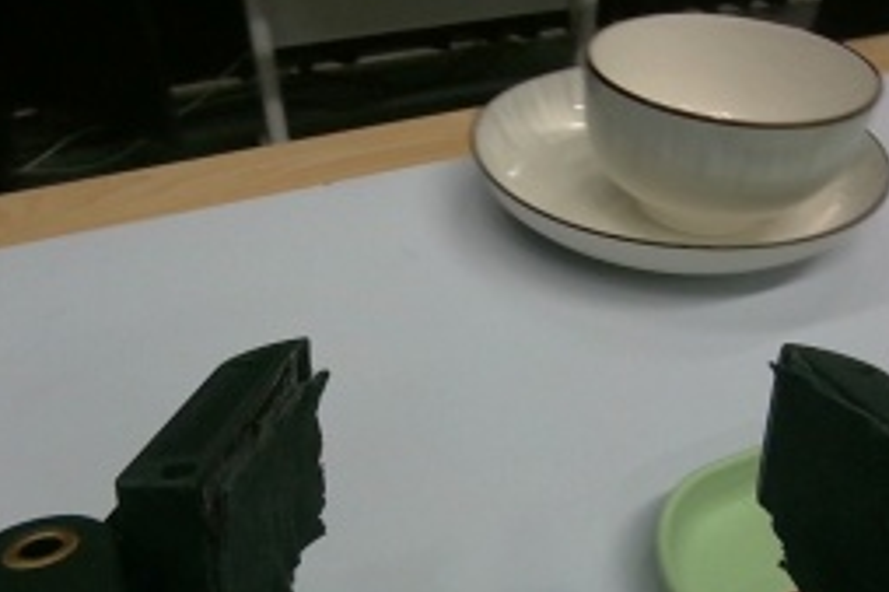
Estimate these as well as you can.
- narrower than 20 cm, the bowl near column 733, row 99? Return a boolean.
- True
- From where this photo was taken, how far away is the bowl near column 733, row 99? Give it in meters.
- 0.33 m
